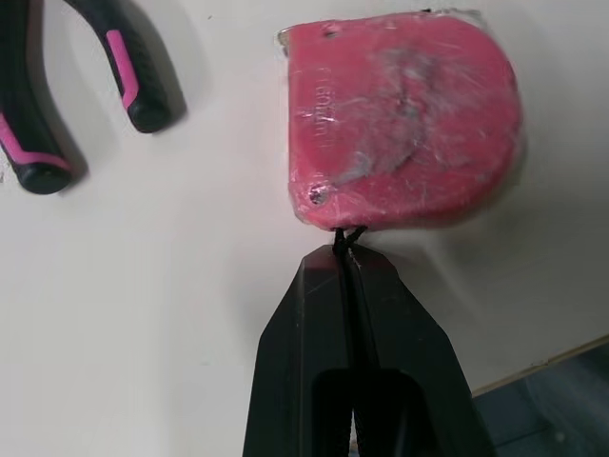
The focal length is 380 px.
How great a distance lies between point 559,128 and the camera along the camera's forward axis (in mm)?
92

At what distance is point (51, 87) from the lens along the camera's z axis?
0.12 m

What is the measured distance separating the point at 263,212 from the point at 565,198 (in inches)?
2.99

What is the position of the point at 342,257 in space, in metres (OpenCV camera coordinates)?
(0.009, 0.007, 0.089)

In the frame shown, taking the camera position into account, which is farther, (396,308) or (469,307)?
(469,307)

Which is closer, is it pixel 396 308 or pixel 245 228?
pixel 396 308

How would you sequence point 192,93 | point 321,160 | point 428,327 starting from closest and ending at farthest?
point 428,327 < point 321,160 < point 192,93

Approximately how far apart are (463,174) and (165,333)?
0.286 ft

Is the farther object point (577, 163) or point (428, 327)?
point (577, 163)

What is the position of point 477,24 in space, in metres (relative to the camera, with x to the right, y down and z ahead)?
(0.044, -0.052, 0.096)

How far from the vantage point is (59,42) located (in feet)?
0.41

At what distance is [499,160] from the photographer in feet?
0.28

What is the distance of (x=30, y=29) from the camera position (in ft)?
0.41

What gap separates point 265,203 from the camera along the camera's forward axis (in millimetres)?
103

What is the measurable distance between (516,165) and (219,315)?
85mm

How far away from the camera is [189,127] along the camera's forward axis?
0.11m

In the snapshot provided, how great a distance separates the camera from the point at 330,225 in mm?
90

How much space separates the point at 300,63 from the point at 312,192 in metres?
0.04

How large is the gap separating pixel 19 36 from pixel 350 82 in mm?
114

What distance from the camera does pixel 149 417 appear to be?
0.325ft

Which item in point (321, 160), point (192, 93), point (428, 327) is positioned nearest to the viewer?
point (428, 327)

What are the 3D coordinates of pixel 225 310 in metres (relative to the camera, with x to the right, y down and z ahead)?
(-0.022, 0.022, 0.101)

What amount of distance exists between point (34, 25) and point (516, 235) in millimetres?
164
